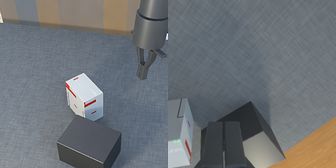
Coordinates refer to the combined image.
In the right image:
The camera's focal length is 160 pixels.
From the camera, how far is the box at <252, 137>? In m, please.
about 0.226m
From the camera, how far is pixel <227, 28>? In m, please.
about 0.213m
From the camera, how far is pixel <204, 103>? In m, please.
about 0.262m
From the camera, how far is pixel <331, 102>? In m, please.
about 0.337m
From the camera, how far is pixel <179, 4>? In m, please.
about 0.182m
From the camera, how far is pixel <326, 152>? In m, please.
about 0.684m
